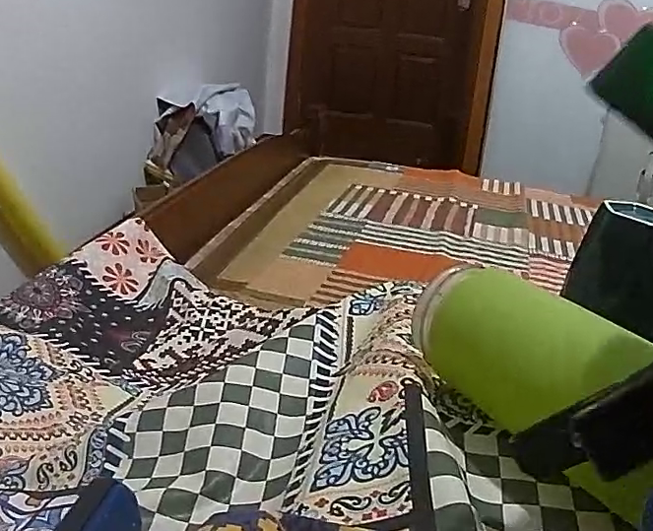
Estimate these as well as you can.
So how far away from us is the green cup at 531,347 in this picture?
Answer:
22.6cm
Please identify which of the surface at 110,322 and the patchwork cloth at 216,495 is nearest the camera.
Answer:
the patchwork cloth at 216,495
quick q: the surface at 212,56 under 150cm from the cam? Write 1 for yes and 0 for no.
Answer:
0
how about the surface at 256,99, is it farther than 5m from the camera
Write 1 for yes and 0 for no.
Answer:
0
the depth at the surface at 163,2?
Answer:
177.6cm
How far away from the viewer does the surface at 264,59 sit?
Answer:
282.0cm
